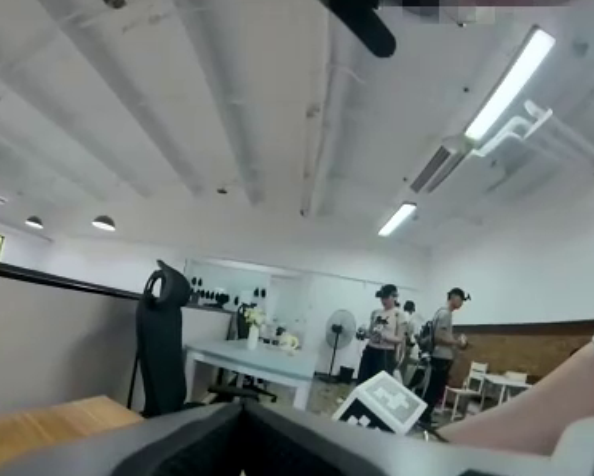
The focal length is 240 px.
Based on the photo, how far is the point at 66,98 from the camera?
2407mm

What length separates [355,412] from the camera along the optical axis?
0.197 m

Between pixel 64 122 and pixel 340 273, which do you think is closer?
pixel 64 122

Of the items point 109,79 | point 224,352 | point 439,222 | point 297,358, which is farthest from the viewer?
point 439,222

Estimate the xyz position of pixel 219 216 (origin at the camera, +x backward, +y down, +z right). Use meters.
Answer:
(-5.287, -0.529, -1.727)

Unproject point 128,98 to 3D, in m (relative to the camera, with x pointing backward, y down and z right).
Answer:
(-2.702, -2.100, -2.200)

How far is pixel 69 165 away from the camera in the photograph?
11.995 feet

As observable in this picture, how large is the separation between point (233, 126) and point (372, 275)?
3.931 meters

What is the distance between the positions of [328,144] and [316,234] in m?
2.385

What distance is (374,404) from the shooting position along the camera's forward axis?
0.636ft

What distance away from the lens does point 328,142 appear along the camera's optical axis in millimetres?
3243

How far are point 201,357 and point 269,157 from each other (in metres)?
3.538

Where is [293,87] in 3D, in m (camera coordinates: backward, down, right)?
(-2.754, -1.801, 0.016)

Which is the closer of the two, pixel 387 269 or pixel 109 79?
pixel 109 79

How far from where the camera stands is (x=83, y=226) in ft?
14.426

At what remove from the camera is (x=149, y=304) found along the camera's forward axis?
2.019ft

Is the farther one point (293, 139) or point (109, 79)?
point (293, 139)

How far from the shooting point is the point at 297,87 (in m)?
2.753

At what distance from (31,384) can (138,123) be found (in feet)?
12.730

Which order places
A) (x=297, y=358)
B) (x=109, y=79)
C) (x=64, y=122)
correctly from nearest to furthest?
(x=297, y=358)
(x=109, y=79)
(x=64, y=122)

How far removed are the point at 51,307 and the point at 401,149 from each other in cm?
386.5

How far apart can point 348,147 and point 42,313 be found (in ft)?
12.363

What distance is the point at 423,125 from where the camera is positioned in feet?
9.380
